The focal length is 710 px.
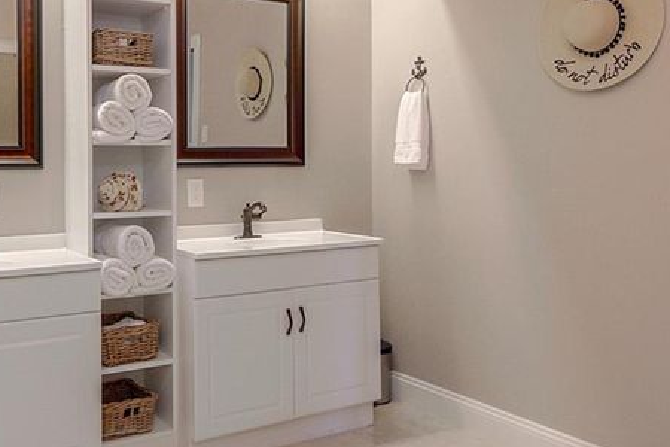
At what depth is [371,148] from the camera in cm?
408

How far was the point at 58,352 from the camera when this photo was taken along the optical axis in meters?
2.54

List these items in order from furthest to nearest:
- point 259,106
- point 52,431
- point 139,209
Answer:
point 259,106
point 139,209
point 52,431

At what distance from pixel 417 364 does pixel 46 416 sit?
6.64 ft

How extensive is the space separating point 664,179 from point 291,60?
1793 millimetres

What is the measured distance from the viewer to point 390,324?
160 inches

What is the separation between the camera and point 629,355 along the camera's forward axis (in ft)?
9.93

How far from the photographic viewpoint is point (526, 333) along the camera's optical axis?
3.37m

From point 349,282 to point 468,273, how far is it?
0.58 metres

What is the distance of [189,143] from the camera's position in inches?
132

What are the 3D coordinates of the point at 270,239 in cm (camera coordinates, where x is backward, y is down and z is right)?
(-358, 7, -35)

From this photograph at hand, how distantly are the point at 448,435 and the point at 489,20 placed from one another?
194 cm

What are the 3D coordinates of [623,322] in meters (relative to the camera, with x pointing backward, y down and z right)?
(-3.03, 0.36, 1.08)

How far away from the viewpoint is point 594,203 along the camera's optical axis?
10.1 feet

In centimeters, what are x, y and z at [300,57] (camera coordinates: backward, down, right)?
(-371, -89, -20)

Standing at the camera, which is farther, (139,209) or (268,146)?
(268,146)

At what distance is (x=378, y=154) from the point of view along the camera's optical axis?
4.05 meters

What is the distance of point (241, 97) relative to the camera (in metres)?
3.54

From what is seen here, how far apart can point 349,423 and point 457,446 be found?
497 millimetres

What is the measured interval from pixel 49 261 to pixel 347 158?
187 centimetres

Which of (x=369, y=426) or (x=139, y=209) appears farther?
(x=369, y=426)

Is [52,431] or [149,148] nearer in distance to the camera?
[52,431]

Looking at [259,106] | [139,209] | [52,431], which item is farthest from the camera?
[259,106]
